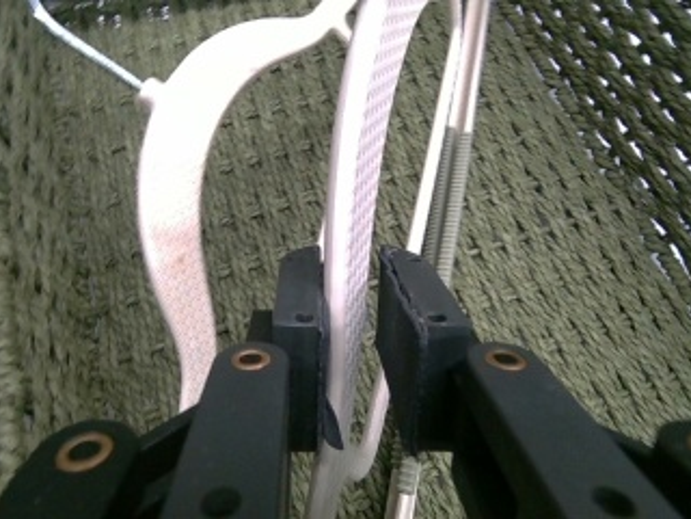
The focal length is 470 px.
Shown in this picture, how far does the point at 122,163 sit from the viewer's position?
208mm

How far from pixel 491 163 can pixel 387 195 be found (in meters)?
0.06

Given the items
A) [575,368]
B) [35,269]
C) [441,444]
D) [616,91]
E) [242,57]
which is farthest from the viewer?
[616,91]

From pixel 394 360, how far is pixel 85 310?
0.482 feet

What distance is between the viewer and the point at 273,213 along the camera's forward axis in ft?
0.69

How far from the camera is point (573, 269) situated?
22.0cm

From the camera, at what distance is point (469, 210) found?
22.5 centimetres

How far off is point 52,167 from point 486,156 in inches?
7.81

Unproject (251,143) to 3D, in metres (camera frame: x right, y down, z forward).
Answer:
(-0.045, -0.055, 0.221)

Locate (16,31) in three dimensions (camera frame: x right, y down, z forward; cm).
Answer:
(-13.1, -9.1, 17.4)

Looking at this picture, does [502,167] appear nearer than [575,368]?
No

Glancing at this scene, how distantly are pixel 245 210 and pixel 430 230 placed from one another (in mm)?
82

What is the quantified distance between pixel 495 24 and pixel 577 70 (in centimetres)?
5.6

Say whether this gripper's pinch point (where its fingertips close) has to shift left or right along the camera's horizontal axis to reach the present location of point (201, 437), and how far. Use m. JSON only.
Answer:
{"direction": "left", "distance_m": 0.016}

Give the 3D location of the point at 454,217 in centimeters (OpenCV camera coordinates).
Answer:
(4.7, -1.8, 20.9)

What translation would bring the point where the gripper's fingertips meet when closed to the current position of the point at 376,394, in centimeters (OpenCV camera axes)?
(1.3, 4.4, 6.8)

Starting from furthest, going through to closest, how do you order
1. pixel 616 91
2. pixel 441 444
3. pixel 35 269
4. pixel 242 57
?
pixel 616 91
pixel 242 57
pixel 35 269
pixel 441 444

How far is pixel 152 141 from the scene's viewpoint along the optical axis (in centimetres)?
13.3

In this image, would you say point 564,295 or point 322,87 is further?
point 322,87

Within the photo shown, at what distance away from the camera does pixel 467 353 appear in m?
0.08

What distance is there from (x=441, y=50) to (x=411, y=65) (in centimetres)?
2.1

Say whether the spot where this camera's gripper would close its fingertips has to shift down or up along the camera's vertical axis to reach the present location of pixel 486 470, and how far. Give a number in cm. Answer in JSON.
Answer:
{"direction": "down", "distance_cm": 2.3}

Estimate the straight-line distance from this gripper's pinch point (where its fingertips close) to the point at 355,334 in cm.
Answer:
1.9

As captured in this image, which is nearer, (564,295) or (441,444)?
(441,444)

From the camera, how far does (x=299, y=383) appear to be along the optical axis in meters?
0.08

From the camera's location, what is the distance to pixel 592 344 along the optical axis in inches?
8.17

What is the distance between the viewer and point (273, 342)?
7.8cm
